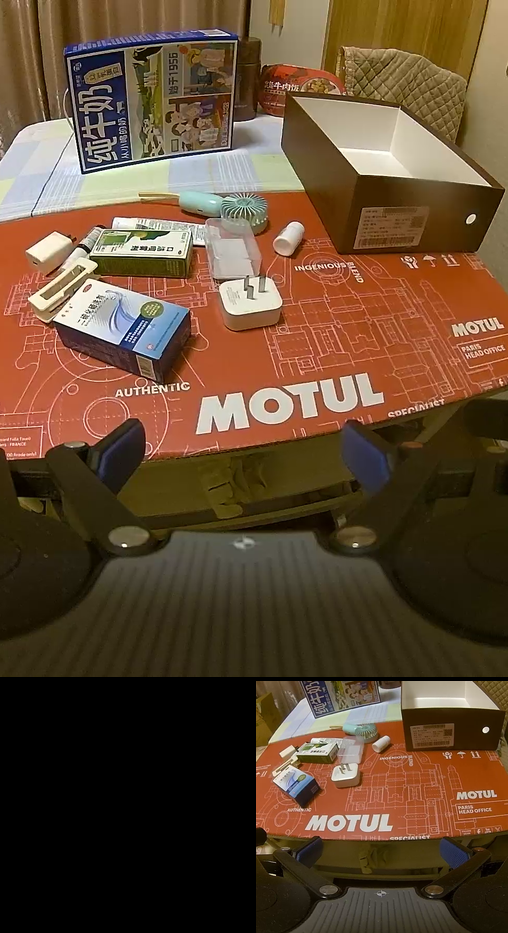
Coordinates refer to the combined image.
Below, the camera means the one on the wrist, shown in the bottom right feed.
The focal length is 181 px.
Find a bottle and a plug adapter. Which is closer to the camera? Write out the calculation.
Bottle: pixel (381, 744), depth ≈ 43.8 cm
Plug adapter: pixel (345, 776), depth ≈ 37.9 cm
Comparison: 37.9 < 43.8
Closer: plug adapter
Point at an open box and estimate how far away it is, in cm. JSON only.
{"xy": [451, 734], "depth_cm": 37.7}
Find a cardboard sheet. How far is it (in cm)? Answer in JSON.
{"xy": [430, 797], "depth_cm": 34.2}
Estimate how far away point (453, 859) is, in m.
0.10
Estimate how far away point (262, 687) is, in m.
1.46
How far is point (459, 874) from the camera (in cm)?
6.6
